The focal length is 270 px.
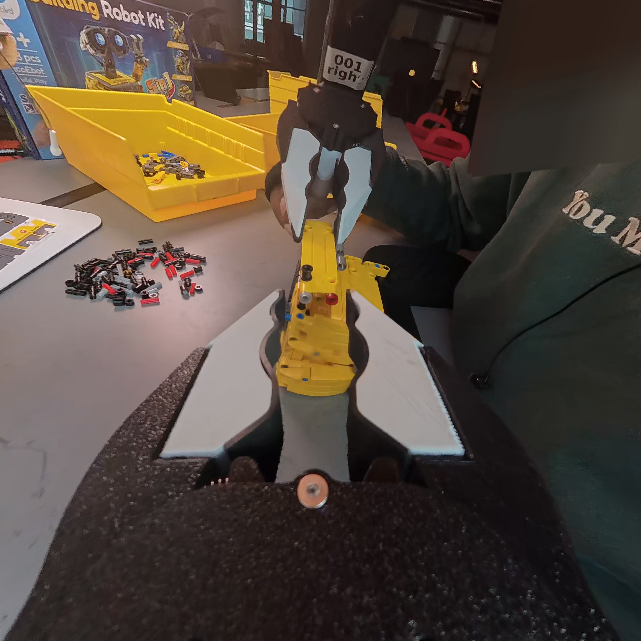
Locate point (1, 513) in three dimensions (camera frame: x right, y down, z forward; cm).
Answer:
(-16.9, 10.3, 14.2)

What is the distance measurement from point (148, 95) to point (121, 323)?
520mm

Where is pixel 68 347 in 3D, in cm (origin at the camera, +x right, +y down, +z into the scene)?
(-20.5, 2.2, 21.9)

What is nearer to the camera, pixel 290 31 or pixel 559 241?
pixel 559 241

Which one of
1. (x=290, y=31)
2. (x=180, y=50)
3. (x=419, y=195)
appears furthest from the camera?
(x=290, y=31)

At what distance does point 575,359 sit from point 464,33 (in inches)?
239.21

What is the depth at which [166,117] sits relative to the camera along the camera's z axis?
540 millimetres

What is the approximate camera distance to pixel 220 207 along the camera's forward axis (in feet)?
1.458

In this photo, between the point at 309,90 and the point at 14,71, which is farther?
the point at 14,71

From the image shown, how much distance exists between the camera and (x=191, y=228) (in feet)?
1.267

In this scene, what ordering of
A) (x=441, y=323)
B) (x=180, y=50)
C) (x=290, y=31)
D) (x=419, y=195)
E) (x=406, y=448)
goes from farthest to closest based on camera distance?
(x=290, y=31)
(x=180, y=50)
(x=419, y=195)
(x=441, y=323)
(x=406, y=448)

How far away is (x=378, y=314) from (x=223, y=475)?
0.079 meters

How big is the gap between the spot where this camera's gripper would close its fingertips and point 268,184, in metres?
0.157

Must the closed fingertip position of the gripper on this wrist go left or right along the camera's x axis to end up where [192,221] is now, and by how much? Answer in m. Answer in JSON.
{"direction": "left", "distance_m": 0.191}

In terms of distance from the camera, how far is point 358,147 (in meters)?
0.234

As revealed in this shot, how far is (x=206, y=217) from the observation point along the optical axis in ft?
1.364

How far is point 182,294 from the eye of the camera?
0.938 feet

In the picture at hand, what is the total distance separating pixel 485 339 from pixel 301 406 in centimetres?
18.5

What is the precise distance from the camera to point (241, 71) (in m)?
0.921

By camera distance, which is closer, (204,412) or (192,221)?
(204,412)

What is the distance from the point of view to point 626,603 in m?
0.134

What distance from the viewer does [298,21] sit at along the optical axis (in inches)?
138.14

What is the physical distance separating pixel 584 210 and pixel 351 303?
21.7 cm

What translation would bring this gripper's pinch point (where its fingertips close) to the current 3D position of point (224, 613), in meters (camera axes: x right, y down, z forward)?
(-0.014, 0.056, -0.114)

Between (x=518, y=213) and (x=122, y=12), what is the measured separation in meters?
0.685

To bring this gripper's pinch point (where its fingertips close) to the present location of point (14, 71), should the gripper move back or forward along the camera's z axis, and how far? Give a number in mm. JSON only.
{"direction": "forward", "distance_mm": 237}

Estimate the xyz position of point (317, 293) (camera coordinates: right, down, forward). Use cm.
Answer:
(-0.2, -1.6, 16.2)
